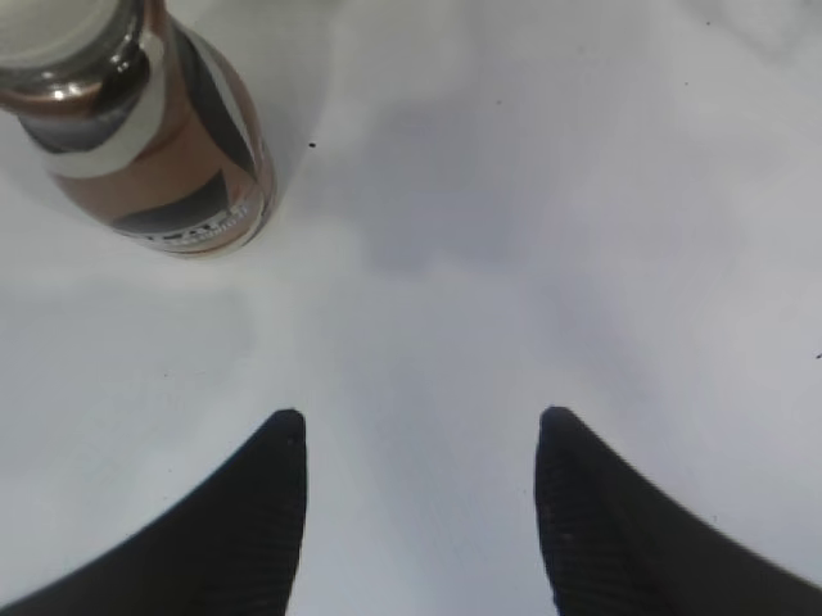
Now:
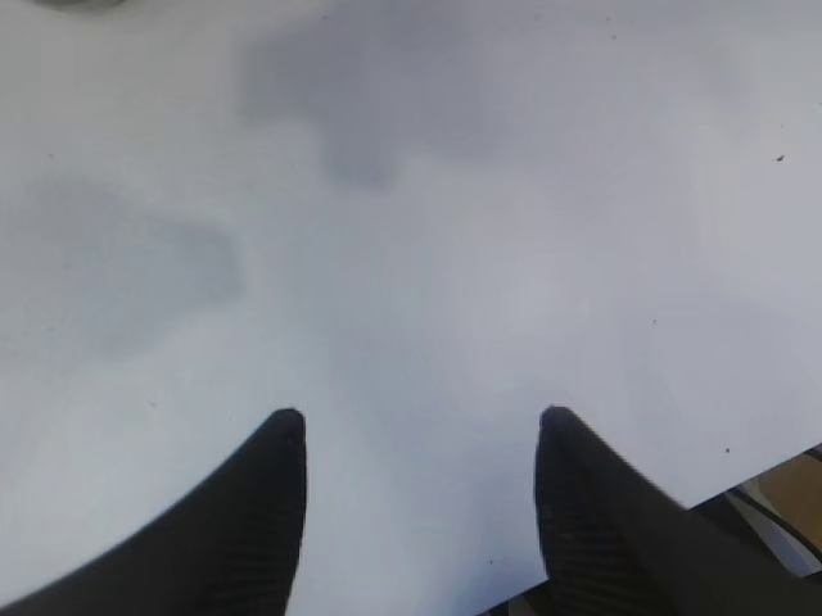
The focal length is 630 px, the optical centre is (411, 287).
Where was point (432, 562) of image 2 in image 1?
out of view
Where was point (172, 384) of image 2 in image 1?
hidden
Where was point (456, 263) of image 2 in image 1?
[518, 461]
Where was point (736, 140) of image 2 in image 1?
[776, 340]
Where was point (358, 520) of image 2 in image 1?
out of view
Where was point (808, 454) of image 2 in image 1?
out of view
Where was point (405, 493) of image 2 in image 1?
out of view
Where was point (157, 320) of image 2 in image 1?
hidden
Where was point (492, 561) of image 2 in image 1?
out of view
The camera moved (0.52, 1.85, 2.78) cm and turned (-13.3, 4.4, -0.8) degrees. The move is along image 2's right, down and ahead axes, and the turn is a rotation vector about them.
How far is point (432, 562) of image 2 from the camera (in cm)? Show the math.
In image 1: out of view, so can't triangulate
Estimated depth ≈ 25.2 cm
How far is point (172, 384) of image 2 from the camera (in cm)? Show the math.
In image 1: hidden, so can't triangulate
Estimated depth ≈ 22.1 cm
